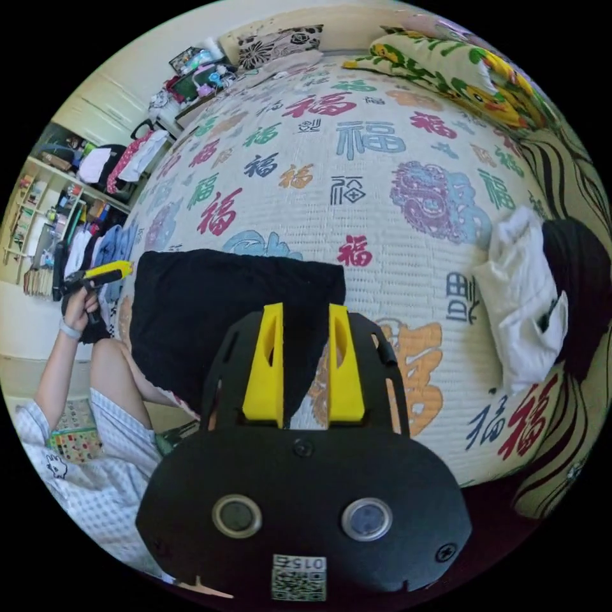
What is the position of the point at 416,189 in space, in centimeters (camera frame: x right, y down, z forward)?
(17.9, -19.1, 21.0)

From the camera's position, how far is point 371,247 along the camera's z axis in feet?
0.726

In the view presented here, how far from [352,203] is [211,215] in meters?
0.285

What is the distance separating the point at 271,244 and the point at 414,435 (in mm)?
345

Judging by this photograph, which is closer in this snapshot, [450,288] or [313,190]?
[450,288]

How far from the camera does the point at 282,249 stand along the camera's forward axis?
0.259 metres

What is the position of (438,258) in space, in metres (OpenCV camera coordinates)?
(0.183, -0.070, 0.195)

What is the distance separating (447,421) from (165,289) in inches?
20.37

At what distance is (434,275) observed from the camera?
0.195 meters

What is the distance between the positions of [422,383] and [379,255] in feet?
0.571

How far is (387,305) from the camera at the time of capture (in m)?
0.208

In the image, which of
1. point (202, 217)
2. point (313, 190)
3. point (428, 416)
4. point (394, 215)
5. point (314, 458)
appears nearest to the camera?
point (314, 458)

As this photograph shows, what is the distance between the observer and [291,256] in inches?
9.97

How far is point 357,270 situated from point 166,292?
34.4 cm

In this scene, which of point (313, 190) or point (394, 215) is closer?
point (394, 215)

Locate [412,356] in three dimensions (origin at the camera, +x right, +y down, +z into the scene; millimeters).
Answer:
(134, 56, 192)

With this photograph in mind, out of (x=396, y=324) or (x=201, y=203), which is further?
(x=201, y=203)

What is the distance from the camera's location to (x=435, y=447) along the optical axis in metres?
0.161

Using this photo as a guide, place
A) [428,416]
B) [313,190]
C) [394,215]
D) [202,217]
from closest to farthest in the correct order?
[428,416]
[394,215]
[313,190]
[202,217]

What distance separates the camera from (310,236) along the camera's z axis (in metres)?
0.248

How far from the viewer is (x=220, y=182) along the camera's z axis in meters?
0.333

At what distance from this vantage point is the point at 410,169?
8.47 inches

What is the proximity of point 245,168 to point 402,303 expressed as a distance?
1.361 ft
